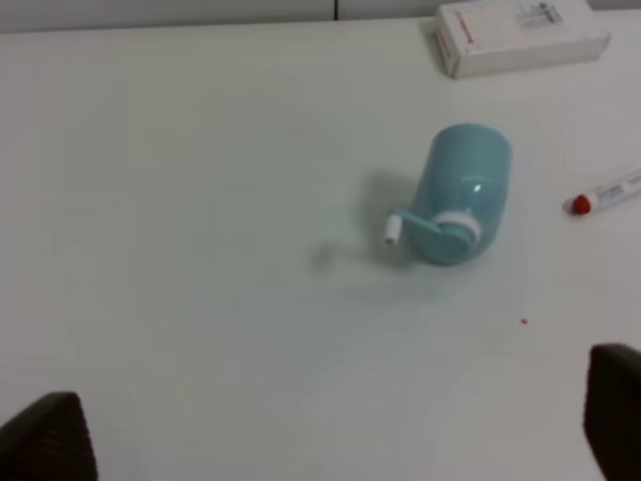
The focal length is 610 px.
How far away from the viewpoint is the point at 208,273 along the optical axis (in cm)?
45.9

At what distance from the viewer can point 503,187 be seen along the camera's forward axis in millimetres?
428

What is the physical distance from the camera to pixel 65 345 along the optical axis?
0.421 meters

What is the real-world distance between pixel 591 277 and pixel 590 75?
24.2 cm

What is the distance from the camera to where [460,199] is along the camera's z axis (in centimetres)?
41.4

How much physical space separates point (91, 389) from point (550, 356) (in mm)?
311

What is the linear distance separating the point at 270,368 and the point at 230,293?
0.067 m

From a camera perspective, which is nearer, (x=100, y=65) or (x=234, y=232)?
(x=234, y=232)

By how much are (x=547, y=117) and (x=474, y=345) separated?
0.254 m

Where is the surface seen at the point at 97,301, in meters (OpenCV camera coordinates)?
(-0.160, 0.046, 0.443)

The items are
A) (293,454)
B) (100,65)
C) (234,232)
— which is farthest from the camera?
(100,65)

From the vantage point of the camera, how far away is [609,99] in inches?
23.03

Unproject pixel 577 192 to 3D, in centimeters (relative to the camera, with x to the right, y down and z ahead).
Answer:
(21.6, -3.7, 51.4)

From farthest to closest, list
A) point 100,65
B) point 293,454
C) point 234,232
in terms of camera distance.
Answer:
point 100,65 → point 234,232 → point 293,454

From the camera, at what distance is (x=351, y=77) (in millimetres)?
597

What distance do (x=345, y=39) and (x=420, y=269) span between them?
0.288 meters

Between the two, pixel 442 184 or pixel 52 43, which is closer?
pixel 442 184

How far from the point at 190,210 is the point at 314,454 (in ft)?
0.716

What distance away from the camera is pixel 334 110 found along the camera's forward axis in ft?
1.866

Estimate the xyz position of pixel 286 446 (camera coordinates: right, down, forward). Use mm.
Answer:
(-20, 131, 383)

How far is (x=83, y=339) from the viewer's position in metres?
0.424

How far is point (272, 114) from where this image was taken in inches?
22.20

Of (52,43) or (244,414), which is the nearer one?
(244,414)
